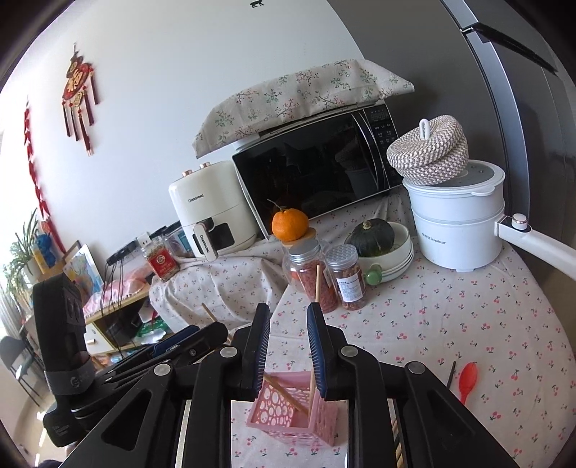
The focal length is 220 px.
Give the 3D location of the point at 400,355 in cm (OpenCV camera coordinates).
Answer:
(17.1, 15.6, 28.5)

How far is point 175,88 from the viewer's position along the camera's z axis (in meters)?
0.67

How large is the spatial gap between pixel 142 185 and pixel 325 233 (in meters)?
0.84

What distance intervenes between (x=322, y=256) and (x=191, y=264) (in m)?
0.50

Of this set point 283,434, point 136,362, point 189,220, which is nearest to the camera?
point 136,362

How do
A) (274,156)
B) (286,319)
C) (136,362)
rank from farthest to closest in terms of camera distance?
(274,156) → (286,319) → (136,362)

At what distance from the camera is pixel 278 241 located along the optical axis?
2.121 ft

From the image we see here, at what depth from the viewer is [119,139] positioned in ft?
2.35

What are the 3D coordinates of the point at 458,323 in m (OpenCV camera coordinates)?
(0.275, 0.114, 0.272)

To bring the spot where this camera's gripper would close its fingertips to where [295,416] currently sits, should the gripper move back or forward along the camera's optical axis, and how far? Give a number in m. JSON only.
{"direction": "forward", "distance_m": 0.128}

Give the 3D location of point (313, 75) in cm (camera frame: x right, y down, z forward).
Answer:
(5.7, -44.0, 41.5)

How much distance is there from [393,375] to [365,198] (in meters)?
0.58

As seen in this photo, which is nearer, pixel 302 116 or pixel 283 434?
pixel 283 434

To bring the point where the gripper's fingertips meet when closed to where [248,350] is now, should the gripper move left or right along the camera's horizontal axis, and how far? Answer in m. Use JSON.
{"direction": "left", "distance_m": 0.017}

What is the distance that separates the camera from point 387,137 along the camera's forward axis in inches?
19.67

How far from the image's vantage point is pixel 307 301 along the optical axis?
49.5 cm

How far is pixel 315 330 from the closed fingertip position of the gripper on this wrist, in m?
0.03

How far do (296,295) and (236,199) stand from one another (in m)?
0.35

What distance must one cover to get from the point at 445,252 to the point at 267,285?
0.48 metres

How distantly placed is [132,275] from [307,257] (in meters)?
0.85

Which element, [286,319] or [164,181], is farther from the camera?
[164,181]

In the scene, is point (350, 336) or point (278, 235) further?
point (278, 235)

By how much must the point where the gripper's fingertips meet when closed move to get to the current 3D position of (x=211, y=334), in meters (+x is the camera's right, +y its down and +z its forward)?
(-0.062, 0.027, 0.027)

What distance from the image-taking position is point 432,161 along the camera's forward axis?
28.7cm

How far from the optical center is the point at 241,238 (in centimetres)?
67.8

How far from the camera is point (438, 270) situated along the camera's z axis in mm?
392

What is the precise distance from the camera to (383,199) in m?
0.62
